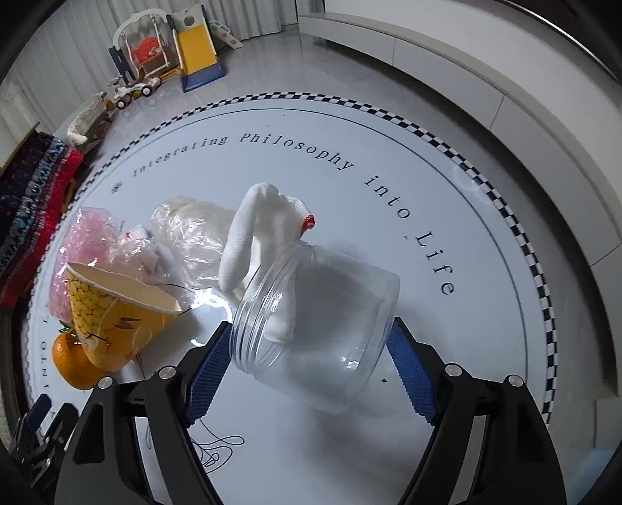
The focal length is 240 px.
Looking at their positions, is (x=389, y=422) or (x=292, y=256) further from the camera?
(x=389, y=422)

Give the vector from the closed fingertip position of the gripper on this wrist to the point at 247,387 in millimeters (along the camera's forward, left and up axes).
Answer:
(21, 47, -54)

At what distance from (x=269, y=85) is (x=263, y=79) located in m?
0.17

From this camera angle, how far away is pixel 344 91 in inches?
43.07

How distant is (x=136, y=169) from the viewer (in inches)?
10.75

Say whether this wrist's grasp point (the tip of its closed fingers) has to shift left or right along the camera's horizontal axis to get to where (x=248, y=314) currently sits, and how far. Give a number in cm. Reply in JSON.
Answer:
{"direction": "left", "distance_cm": 2.8}

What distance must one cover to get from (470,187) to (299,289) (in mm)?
224

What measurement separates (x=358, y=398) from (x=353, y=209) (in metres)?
0.15

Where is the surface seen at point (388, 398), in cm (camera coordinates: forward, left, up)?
(14.0, -5.3, -9.5)

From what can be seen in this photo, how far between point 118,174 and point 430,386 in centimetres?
45.6

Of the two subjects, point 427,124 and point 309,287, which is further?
point 427,124

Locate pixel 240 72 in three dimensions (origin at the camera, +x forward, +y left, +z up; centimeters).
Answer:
(140.2, 57.1, 152.3)

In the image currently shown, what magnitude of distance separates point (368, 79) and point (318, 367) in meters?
1.65

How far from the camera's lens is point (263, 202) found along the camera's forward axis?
4.41 inches

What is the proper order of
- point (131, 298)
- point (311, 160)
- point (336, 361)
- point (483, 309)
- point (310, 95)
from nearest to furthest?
point (336, 361)
point (131, 298)
point (483, 309)
point (311, 160)
point (310, 95)

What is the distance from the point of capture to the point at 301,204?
0.437 feet

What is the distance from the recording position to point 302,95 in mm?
298

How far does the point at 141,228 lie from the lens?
0.689ft

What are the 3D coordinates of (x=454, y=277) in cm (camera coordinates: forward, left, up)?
(17.1, -11.7, -1.3)

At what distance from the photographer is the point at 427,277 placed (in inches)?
6.82

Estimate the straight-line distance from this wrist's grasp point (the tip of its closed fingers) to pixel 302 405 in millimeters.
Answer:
64

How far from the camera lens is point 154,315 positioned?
0.463 ft

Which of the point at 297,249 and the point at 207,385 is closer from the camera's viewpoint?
the point at 207,385

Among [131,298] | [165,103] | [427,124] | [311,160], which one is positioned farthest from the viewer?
[165,103]

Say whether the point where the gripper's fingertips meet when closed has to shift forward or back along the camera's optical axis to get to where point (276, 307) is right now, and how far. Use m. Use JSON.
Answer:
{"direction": "back", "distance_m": 0.029}

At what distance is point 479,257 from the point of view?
175mm
